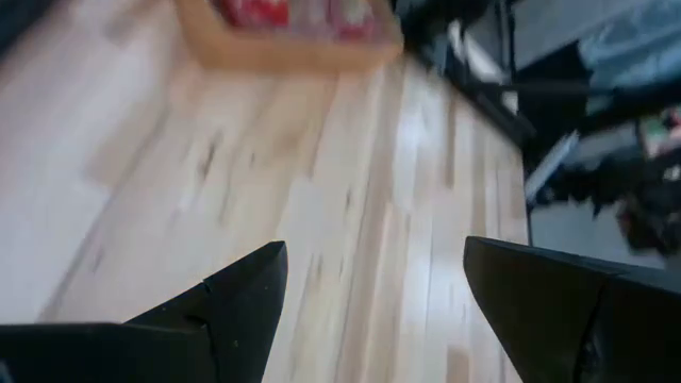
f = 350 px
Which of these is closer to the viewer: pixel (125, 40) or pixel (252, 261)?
pixel (252, 261)
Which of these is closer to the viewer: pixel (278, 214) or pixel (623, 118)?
pixel (278, 214)
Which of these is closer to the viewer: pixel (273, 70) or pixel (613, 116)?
pixel (273, 70)
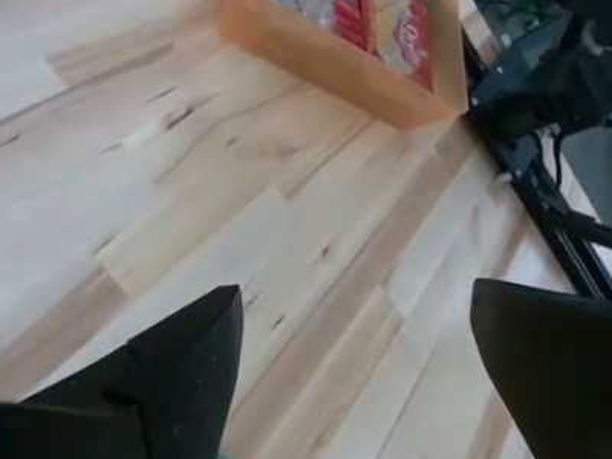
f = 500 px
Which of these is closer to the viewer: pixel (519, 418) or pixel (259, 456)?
pixel (519, 418)
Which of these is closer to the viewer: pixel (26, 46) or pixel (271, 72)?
pixel (26, 46)
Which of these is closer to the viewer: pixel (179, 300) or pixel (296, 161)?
pixel (179, 300)
